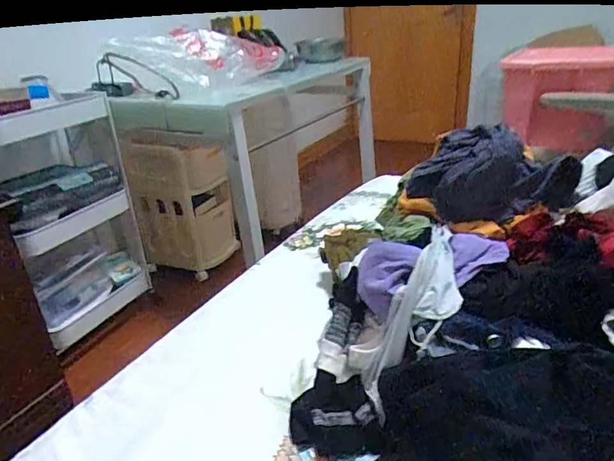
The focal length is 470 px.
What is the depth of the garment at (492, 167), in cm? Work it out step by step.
Endpoints: (407, 177), (581, 173)
Real size ≈ 25.2 cm
Apparent size = √((581 − 407)² + (177 − 173)²) = 174 px
Distance from the camera = focal length × real size ÷ apparent size = 470 × 25.2 ÷ 174 = 68.1 cm
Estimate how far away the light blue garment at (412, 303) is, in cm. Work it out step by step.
Endpoints: (445, 228), (380, 419)
Real size ≈ 26.1 cm
Apparent size = √((445 − 380)² + (419 − 228)²) = 202 px
Distance from the camera = focal length × real size ÷ apparent size = 470 × 26.1 ÷ 202 = 60.7 cm
